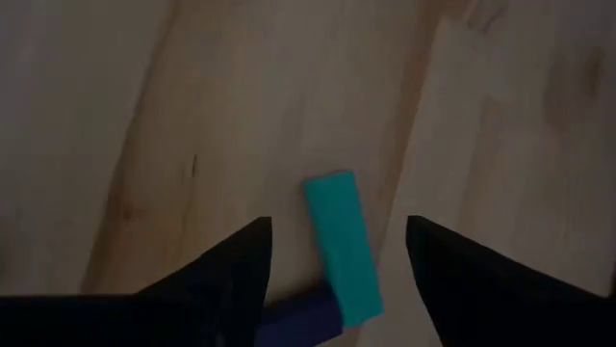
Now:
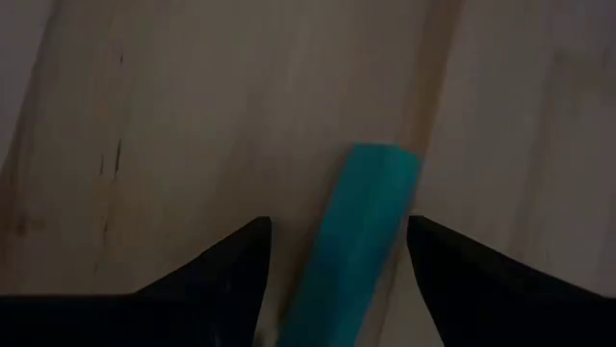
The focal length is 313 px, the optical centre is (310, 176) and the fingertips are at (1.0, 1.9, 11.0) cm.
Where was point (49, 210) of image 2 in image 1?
[147, 202]
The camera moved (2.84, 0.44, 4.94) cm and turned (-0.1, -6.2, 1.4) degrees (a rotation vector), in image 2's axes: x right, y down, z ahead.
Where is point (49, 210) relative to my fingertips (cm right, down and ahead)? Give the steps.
In image 1: (147, 202)
Lens distortion: small
Without the rotation = (147, 202) rotated by (0.1, 6.2, -1.4) degrees = (189, 204)
Parallax in x = 189 − 49 = 140 px
Pixels from centre = 189 − 310 = -121 px
Depth = (focal length × move right − pixels from centre × move ahead) / parallax = (313 × 2.84 − (-121) × 4.94) / 140 = (888.92 − (-597.74)) / 140 = 1486.66 / 140 = 10.6 cm
Right of the camera ≈ -9.0 cm
Down from the camera ≈ 1.2 cm
From the fingertips = (right, down, depth) − fingertips = (-9.0, 1.2, 10.6) − (1.0, 1.9, 11.0) = (-10.0, -0.7, -0.4) cm
Would the fingertips close on that exact spot? no
